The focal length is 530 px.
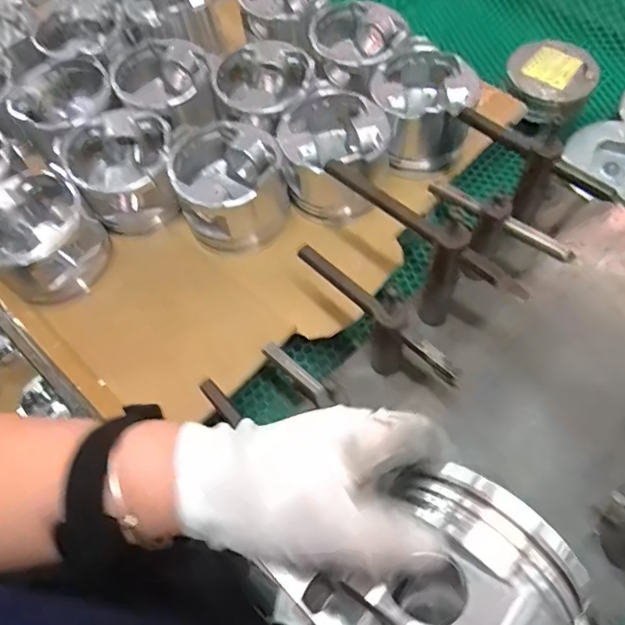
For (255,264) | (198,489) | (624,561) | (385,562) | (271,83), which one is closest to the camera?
(385,562)

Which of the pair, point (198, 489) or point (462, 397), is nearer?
point (198, 489)

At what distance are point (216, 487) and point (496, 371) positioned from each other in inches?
10.26

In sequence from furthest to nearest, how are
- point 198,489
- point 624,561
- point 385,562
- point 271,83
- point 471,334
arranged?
1. point 271,83
2. point 471,334
3. point 624,561
4. point 198,489
5. point 385,562

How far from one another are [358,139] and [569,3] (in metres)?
0.561

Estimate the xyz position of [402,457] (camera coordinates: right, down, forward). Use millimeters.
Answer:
(43, 69, 254)

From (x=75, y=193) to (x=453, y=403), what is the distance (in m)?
0.363

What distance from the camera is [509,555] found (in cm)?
23.9

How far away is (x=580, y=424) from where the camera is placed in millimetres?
384

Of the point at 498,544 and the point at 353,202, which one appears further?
the point at 353,202

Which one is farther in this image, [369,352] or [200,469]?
[369,352]

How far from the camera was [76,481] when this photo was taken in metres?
0.255

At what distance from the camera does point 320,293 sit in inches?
18.72

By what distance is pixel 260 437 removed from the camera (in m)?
0.254

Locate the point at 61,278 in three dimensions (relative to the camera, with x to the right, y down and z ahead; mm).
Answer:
(-224, -31, 472)

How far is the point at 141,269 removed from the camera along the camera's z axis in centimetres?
53.3

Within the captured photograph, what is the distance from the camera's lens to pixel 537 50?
2.147 ft

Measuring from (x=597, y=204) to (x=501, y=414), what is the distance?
23.5 cm

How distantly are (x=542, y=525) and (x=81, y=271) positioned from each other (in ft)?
1.357

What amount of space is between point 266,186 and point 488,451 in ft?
0.998

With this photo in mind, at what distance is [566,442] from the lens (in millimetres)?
377

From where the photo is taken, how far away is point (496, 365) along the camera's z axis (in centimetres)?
41.6

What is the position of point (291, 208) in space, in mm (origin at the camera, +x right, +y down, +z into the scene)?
(-21, -103, 526)
